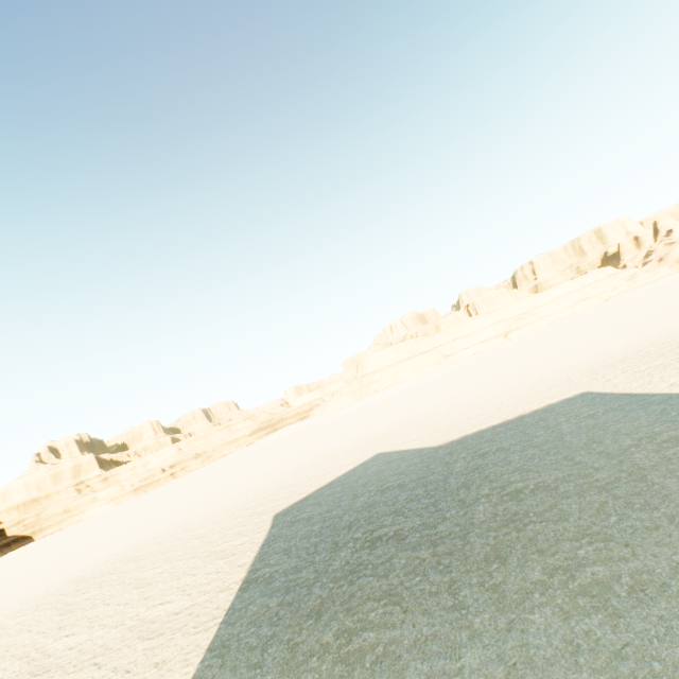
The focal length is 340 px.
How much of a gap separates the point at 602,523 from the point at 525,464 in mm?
3790

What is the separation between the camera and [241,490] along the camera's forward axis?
2541 centimetres

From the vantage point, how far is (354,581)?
24.2ft

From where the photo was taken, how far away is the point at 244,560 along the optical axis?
11.2m

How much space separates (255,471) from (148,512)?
13.2 m

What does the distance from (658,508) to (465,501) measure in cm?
407

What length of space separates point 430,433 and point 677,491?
12.8 metres

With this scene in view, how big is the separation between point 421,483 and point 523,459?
3.35m

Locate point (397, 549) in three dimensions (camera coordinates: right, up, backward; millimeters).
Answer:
(1362, -4938, -8000)

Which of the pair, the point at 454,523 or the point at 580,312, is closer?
the point at 454,523

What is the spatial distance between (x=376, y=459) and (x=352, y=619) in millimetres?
11606

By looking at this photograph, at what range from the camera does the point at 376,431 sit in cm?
2725

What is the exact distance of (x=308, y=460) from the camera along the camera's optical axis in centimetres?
2641

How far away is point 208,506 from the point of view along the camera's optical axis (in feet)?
80.0

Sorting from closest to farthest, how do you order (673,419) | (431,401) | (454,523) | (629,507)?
1. (629,507)
2. (454,523)
3. (673,419)
4. (431,401)

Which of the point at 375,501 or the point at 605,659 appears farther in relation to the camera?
the point at 375,501

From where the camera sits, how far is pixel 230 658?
6523 mm

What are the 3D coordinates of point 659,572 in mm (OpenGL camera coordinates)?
(4347, -3164, -4613)

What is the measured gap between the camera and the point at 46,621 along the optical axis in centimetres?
1347

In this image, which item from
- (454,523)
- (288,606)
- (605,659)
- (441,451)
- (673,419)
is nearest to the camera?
(605,659)

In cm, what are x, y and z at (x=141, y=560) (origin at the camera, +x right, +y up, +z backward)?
(-979, -1094, -1680)

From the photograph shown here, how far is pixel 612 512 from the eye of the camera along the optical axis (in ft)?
20.3

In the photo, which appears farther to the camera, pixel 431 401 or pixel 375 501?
pixel 431 401
